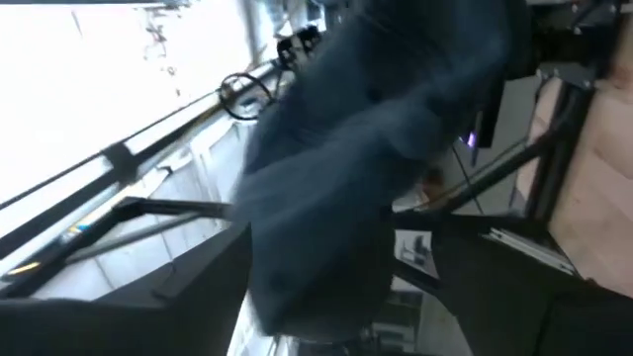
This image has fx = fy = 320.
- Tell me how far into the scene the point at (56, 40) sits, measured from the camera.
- 201.3 cm.
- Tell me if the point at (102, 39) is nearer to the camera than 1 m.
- No.
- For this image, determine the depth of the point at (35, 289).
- 63.2 cm.
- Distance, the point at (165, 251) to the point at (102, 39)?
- 191.8 cm.
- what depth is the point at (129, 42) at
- 253.6 cm.
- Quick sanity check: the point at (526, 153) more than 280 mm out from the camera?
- Yes.
